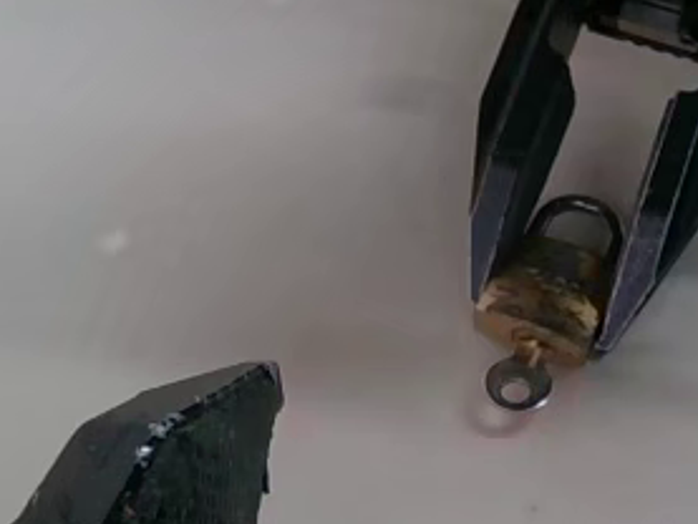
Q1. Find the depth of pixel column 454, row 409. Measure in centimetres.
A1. 18.0 cm or so.

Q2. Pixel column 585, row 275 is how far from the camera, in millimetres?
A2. The camera is 186 mm from pixel column 585, row 275.

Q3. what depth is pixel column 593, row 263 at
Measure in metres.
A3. Approximately 0.188 m.

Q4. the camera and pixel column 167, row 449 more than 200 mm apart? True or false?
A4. False.

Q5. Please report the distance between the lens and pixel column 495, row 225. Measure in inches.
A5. 7.4 in from the camera.

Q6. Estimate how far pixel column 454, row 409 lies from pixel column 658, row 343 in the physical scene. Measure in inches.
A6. They're about 1.6 in apart.

